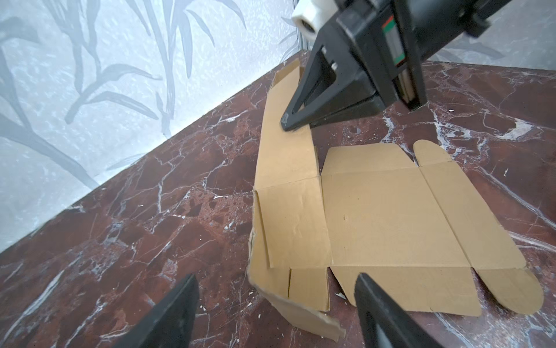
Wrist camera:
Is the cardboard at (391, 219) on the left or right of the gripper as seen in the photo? right
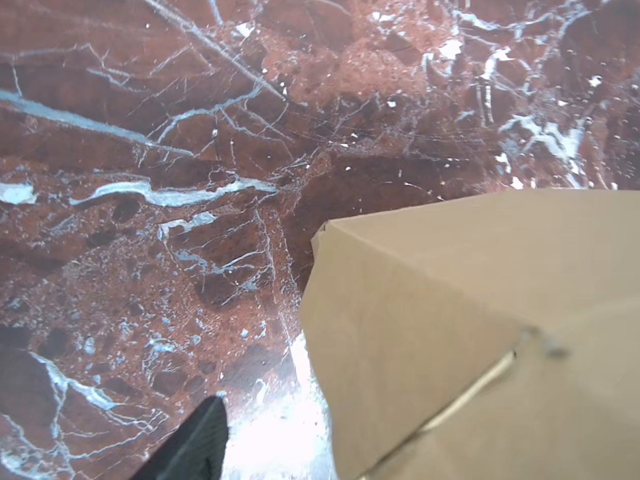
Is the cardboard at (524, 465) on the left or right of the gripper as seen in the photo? right
